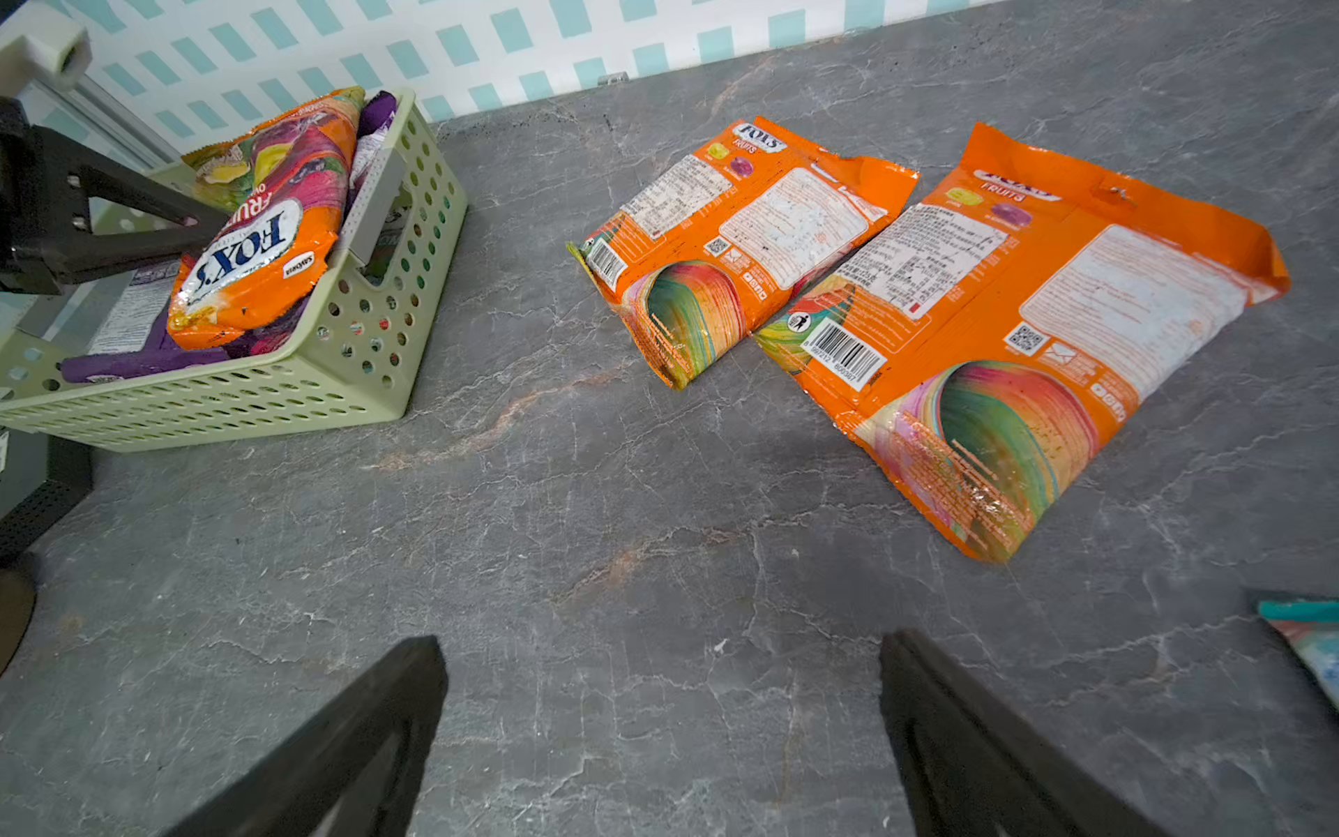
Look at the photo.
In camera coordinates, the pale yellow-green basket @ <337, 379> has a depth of 26 cm.
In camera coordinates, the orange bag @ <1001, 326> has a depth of 20 cm.
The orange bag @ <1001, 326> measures 17 cm across.
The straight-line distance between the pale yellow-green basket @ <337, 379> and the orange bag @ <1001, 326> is 33 cm.
